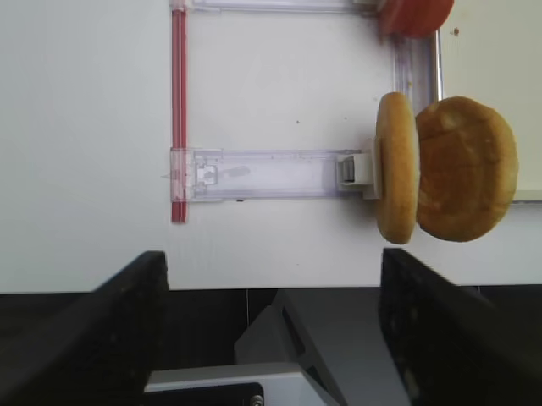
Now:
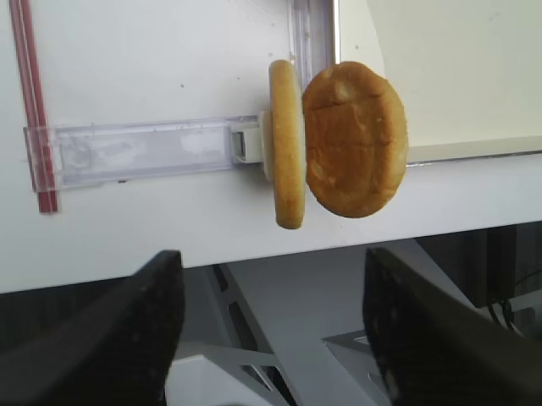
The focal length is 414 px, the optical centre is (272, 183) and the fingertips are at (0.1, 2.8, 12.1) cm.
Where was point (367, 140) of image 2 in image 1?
[475, 161]
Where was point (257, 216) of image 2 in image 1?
[355, 244]
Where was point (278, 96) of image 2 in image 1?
[393, 114]
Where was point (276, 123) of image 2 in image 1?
[391, 137]
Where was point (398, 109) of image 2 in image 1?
[506, 131]
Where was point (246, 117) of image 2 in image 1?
[351, 151]
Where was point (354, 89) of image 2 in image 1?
[461, 117]
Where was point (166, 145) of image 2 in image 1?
[280, 171]
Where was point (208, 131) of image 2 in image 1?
[317, 161]
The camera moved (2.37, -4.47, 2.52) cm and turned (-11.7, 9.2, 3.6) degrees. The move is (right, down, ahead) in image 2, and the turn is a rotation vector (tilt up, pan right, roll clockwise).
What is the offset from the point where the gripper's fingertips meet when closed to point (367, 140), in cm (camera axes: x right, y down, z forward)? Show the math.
In image 1: (475, 161)
Lens distortion: small
With the camera's turn undone = (475, 161) rotated by (11.7, -9.2, -3.6) degrees = (399, 68)
Shift in y = 68 - 140 = -72 px
Pixels from centre = 68 - 183 = -115 px
Depth = (focal length * move down - pixels from centre * move ahead) / shift = (414 * (-4.47) - (-115) * 2.52) / (-72) = (-1850.58 - (-289.8)) / (-72) = -1560.78 / (-72) = 21.7 cm
Right of the camera = (x - centre x) * depth / focal length = (367 - 272) * 21.7 / 414 = 5.0 cm
Down from the camera = (y - centre y) * depth / focal length = (140 - 183) * 21.7 / 414 = -2.3 cm
From the fingertips = (right, down, depth) - fingertips = (5.0, -2.3, 21.7) - (0.1, 2.8, 12.1) = (4.9, -5.1, 9.6) cm
Would the fingertips close on that exact spot? no
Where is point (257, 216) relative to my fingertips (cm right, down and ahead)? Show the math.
In image 1: (355, 244)
Lens distortion: small
With the camera's turn undone = (355, 244) rotated by (11.7, -9.2, -3.6) degrees = (288, 155)
Shift in y = 155 - 216 = -61 px
Pixels from centre = 155 - 183 = -28 px
Depth = (focal length * move down - pixels from centre * move ahead) / shift = (414 * (-4.47) - (-28) * 2.52) / (-61) = (-1850.58 - (-70.56)) / (-61) = -1780.02 / (-61) = 29.2 cm
Right of the camera = (x - centre x) * depth / focal length = (257 - 272) * 29.2 / 414 = -1.1 cm
Down from the camera = (y - centre y) * depth / focal length = (216 - 183) * 29.2 / 414 = 2.3 cm
From the fingertips = (right, down, depth) - fingertips = (-1.1, 2.3, 29.2) - (0.1, 2.8, 12.1) = (-1.2, -0.5, 17.1) cm
Would the fingertips close on that exact spot? no
